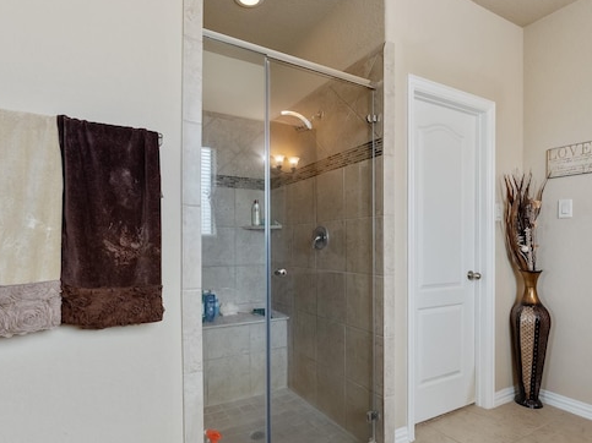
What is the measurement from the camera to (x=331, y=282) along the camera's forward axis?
220 cm

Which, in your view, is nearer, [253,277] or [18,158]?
[18,158]

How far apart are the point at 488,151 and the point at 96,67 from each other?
2429mm

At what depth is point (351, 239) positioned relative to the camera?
2.17 meters

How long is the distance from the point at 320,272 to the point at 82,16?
5.56 ft

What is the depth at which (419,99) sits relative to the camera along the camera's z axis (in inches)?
89.2

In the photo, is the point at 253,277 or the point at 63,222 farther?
the point at 253,277

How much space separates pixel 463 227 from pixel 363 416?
4.75ft

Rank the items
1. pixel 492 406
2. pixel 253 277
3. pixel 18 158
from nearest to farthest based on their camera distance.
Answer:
pixel 18 158
pixel 253 277
pixel 492 406

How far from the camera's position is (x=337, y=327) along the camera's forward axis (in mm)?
2190

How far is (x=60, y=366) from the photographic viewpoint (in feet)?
4.09

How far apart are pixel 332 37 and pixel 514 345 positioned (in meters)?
2.63

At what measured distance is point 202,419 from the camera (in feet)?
4.87

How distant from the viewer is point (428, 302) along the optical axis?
7.41ft

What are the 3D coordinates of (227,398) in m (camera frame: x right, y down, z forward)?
(-0.36, 0.94, 1.81)

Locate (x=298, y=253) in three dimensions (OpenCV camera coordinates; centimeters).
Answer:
(2, 20, 211)

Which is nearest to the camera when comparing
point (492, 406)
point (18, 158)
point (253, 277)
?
point (18, 158)

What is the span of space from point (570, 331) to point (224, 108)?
8.97ft

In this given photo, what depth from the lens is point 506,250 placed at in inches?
102

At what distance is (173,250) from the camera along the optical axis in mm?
1465

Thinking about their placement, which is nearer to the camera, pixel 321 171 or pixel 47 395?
pixel 47 395

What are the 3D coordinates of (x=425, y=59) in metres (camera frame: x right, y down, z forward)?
(0.82, -1.02, 2.22)

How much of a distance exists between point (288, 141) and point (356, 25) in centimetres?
94
